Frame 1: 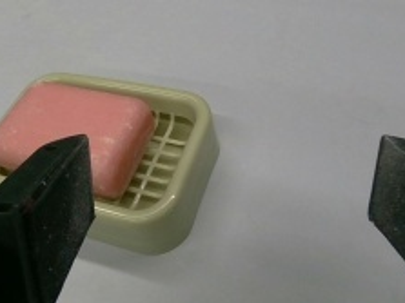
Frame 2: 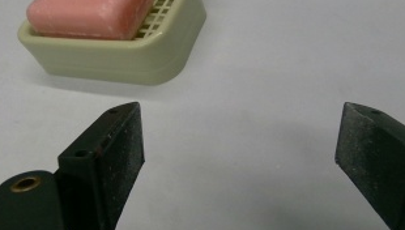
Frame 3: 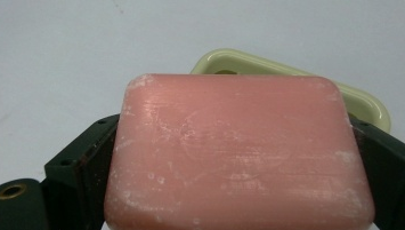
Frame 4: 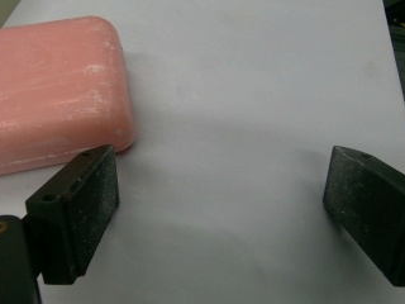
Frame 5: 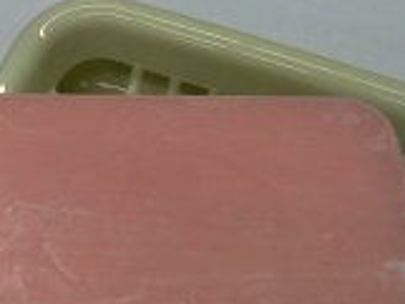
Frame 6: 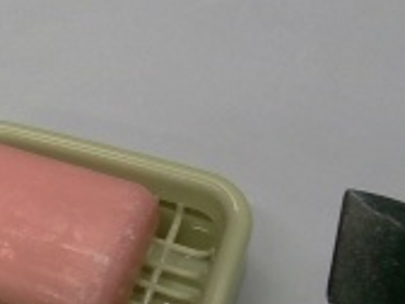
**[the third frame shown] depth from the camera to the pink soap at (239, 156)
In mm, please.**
Around 68 millimetres

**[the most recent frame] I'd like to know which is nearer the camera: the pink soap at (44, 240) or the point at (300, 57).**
The pink soap at (44, 240)

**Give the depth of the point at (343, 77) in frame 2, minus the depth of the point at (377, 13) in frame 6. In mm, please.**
-142 millimetres

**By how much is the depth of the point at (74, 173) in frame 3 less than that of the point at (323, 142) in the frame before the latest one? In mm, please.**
21 millimetres

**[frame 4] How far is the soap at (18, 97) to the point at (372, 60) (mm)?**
Around 155 millimetres

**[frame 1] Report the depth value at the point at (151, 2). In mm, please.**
Around 335 millimetres

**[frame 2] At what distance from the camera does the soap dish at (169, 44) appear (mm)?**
Around 175 millimetres

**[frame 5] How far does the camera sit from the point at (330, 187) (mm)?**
Around 79 millimetres

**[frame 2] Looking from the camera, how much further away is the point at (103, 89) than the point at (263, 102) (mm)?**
Around 38 millimetres

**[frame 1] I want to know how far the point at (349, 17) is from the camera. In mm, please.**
Around 290 millimetres

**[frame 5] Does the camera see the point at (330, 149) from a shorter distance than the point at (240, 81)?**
Yes

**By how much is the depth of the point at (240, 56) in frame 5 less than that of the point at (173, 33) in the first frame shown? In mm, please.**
179 millimetres

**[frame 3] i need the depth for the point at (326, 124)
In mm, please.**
Around 72 millimetres

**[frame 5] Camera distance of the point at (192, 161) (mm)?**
Around 78 millimetres

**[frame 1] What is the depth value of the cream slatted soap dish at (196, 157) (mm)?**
Around 199 millimetres

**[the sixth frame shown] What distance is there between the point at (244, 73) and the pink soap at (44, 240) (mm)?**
Around 149 millimetres

